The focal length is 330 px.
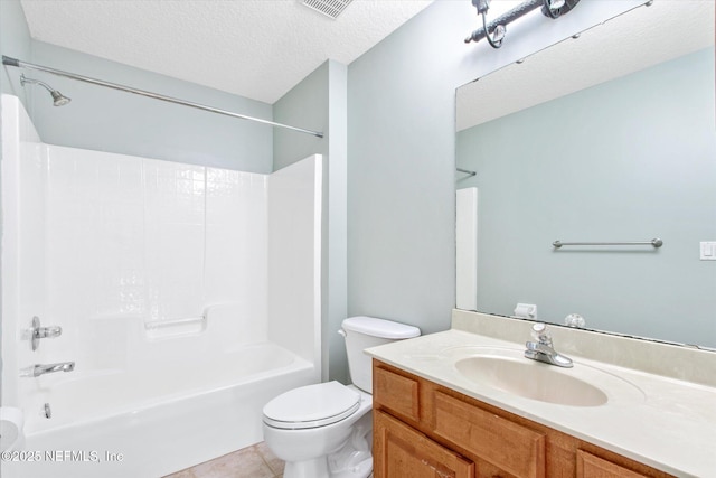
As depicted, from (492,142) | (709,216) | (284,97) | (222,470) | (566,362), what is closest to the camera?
(709,216)

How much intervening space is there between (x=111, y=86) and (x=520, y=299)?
2.19m

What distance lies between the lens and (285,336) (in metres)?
2.57

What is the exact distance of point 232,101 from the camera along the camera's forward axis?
2822mm

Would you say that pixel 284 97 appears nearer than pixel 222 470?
No

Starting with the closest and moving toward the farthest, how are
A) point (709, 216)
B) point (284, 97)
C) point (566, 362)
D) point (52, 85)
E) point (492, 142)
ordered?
point (709, 216)
point (566, 362)
point (492, 142)
point (52, 85)
point (284, 97)

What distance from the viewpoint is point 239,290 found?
2.73 meters

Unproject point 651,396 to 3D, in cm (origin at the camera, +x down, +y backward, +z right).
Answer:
(41, -86, 76)

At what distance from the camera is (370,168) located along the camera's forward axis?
208cm

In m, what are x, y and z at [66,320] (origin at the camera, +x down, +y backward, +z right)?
(0.51, -2.07, -1.83)

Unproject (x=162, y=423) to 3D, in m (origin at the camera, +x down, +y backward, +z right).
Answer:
(0.95, -1.71, -1.01)

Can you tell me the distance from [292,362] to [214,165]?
1713 mm

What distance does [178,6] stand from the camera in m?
1.76

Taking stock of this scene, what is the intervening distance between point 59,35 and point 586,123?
9.52 feet

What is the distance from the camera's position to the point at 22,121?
156 cm

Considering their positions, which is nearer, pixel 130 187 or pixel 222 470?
pixel 222 470

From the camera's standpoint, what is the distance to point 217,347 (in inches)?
102

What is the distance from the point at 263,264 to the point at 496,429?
2337 mm

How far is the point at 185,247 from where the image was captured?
2500mm

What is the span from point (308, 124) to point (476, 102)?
1345 mm

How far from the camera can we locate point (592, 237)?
3.75 ft

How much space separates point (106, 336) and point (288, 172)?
1.66 meters
